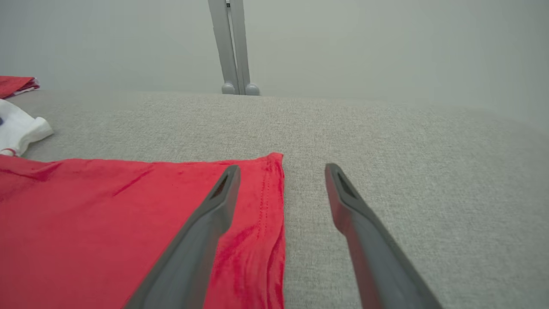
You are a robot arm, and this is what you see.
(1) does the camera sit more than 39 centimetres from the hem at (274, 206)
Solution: no
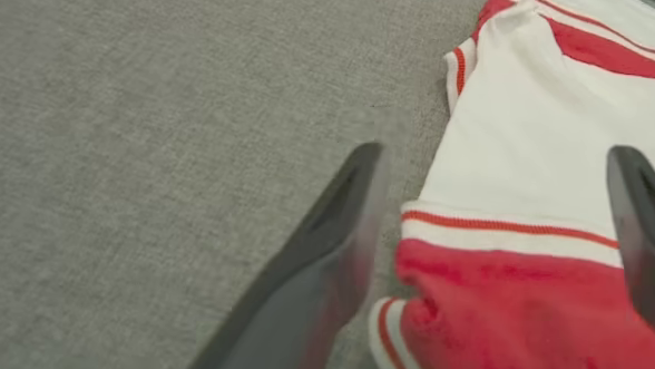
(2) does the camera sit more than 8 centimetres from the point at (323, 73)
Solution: yes
